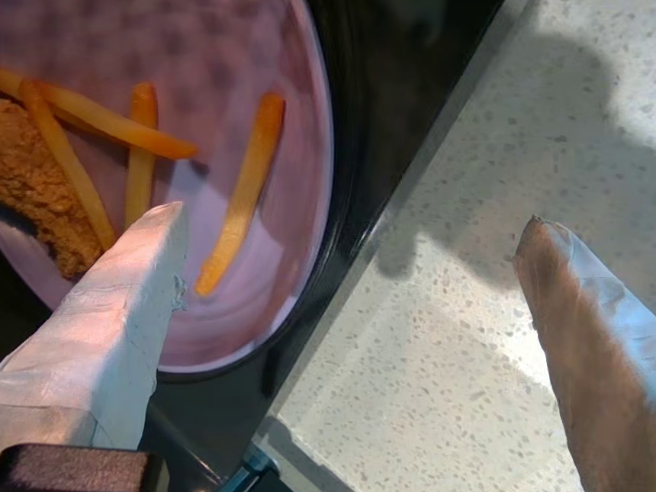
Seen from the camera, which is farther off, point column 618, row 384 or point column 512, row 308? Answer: Point column 512, row 308, I'd say.
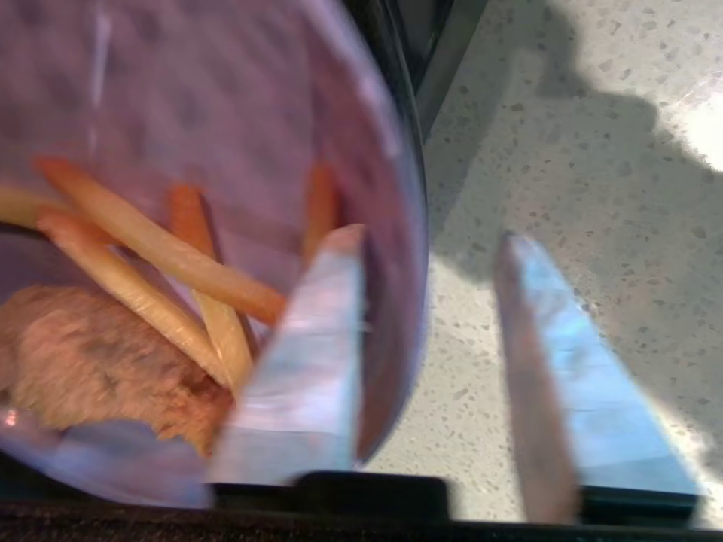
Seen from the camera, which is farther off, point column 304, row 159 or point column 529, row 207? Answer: Point column 529, row 207, I'd say.
